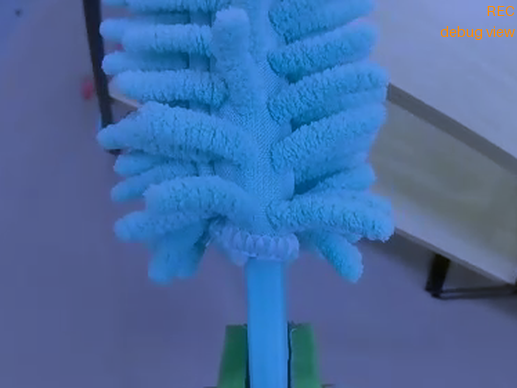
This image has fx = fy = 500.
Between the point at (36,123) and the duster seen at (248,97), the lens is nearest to the duster seen at (248,97).
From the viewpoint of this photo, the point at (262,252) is 11.1 cm away.
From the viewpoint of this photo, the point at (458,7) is 24.2 cm away.
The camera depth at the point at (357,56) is 11.4 cm.
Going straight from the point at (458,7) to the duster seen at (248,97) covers 19.0 cm.
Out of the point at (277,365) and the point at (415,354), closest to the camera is the point at (277,365).
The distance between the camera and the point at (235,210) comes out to 10.7 cm.
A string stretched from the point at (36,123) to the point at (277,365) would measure 48.8 cm.
